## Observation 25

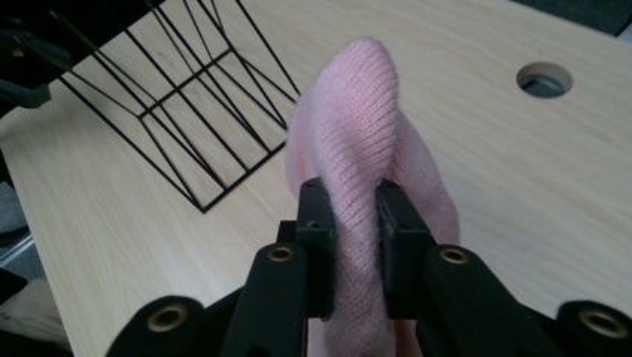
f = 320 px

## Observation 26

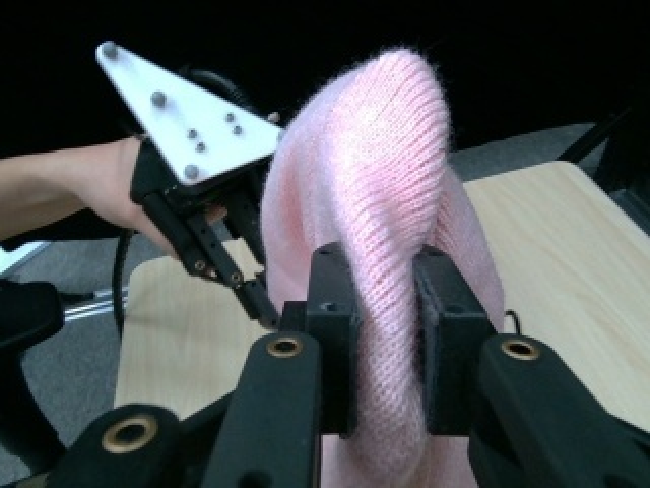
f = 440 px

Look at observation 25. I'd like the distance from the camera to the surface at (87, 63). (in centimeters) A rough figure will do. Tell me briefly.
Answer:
51 cm.
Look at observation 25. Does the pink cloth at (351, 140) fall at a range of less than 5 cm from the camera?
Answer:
No
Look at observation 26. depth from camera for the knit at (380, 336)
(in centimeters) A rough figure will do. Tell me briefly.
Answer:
It's 8 cm away.
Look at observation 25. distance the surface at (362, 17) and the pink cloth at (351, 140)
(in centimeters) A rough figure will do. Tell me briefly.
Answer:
I'd say 38 cm.
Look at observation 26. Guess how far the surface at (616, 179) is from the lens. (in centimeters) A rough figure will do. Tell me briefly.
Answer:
Maybe 141 cm.
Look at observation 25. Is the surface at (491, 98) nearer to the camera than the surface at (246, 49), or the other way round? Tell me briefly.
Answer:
It's the surface at (491, 98).
